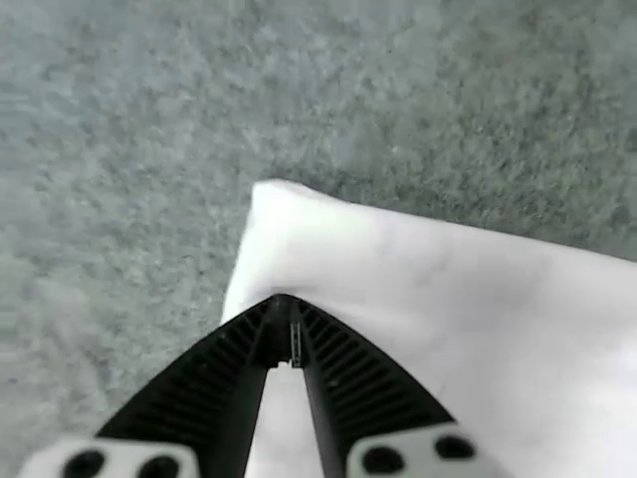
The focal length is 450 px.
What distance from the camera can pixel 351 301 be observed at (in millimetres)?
125

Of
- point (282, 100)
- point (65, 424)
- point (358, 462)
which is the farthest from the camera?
point (65, 424)

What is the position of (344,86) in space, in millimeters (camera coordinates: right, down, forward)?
(9, -37, 113)

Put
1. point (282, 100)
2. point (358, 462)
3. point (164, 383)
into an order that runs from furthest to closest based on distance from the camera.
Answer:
point (282, 100) > point (164, 383) > point (358, 462)

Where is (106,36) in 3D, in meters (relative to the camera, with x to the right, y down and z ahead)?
(-0.047, -0.046, 0.107)

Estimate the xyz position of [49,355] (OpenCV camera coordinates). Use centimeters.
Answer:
(-7.4, 3.5, 13.0)

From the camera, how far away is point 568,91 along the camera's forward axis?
0.117 metres

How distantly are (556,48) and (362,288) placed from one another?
0.256 ft

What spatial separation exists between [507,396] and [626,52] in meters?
0.101

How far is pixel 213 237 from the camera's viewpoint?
0.123m

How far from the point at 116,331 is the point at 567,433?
142 mm

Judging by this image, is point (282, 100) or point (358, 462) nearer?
point (358, 462)

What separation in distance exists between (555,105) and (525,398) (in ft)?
0.285

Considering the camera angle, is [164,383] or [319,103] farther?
[319,103]

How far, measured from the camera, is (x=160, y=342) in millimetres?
131

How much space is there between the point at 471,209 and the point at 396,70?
43 millimetres

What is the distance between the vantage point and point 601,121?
119mm

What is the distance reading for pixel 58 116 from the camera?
11.2cm

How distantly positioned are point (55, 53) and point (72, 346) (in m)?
0.078

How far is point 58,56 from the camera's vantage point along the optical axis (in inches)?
4.25

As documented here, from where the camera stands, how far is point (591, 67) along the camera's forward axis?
4.54 inches

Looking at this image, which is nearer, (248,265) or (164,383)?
(164,383)

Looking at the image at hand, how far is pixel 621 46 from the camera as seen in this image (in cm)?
11.4
